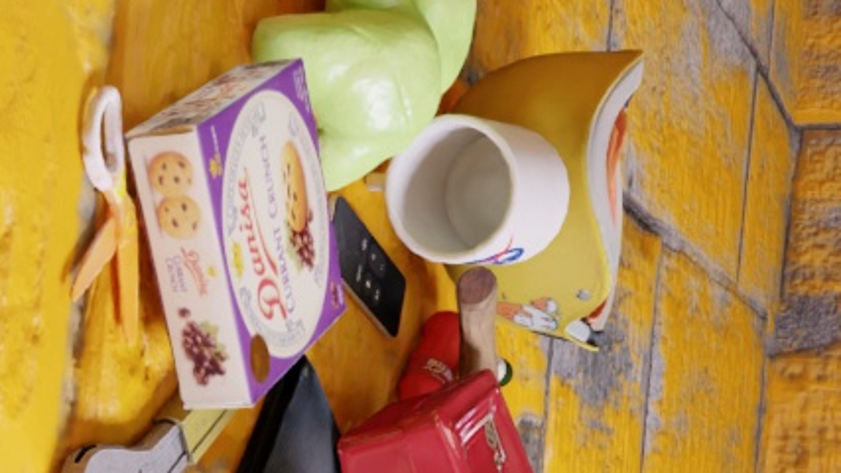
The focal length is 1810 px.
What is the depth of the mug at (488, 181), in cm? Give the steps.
Edges: (384, 194), (570, 194)
Physical size ~ 11.9 cm
Size in the image = 570 - 384 = 186 px
Depth = focal length * physical size / size in the image = 1810 * 11.9 / 186 = 115.8 cm
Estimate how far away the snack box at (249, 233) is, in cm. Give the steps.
Edges: (205, 82), (269, 390)
Physical size ~ 16.1 cm
Size in the image = sqrt((269 - 205)**2 + (390 - 82)**2) = 315 px
Depth = focal length * physical size / size in the image = 1810 * 16.1 / 315 = 92.5 cm
